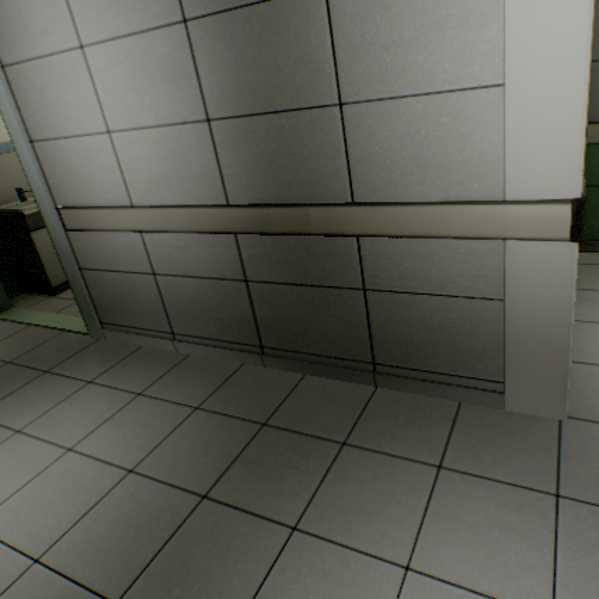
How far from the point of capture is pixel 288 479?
7.38 ft

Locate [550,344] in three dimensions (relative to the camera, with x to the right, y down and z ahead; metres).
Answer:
(1.20, 0.21, 2.04)

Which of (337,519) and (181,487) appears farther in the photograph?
(181,487)

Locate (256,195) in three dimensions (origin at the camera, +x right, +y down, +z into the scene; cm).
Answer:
(-23, -60, 255)

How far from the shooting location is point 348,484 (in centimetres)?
214

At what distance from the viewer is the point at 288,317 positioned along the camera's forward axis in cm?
286

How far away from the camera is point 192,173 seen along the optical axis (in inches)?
107

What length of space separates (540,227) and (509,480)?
1120 millimetres

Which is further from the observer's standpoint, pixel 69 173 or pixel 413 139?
pixel 69 173

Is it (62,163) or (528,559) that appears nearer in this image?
(528,559)

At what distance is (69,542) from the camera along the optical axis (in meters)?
2.21

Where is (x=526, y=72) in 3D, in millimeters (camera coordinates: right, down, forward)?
(879, -879, 1584)

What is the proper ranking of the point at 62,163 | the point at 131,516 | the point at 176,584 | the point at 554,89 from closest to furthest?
the point at 554,89 → the point at 176,584 → the point at 131,516 → the point at 62,163

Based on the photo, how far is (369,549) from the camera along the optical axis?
1.85m

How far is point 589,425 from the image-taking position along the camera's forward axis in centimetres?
212

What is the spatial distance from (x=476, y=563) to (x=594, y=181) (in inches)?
130

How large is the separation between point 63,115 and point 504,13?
2.74 metres

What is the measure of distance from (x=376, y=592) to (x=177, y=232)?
2212 mm

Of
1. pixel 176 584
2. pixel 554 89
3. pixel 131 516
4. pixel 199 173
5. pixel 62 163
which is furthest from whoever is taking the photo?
pixel 62 163

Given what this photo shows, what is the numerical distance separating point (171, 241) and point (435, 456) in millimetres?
2091

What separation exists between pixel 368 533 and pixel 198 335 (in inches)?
75.9

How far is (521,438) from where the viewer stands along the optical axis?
7.06ft

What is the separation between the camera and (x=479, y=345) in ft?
7.43
